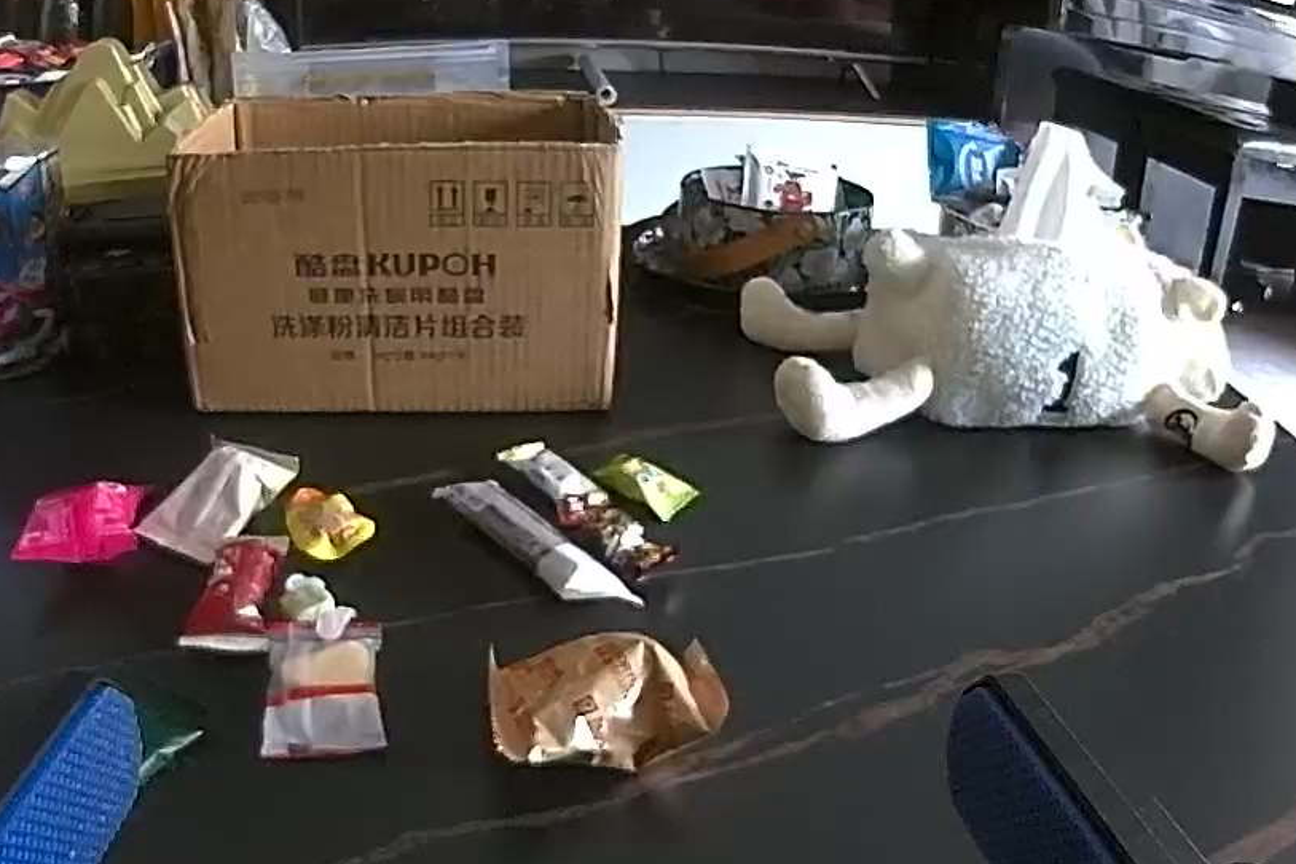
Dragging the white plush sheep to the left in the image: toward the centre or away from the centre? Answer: toward the centre
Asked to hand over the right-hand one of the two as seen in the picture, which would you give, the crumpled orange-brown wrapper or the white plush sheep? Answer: the white plush sheep
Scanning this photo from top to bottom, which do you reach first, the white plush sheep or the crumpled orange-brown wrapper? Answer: the white plush sheep
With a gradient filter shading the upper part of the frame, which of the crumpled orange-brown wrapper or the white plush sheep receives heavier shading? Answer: the white plush sheep
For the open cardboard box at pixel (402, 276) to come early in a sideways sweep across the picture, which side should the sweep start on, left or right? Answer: left
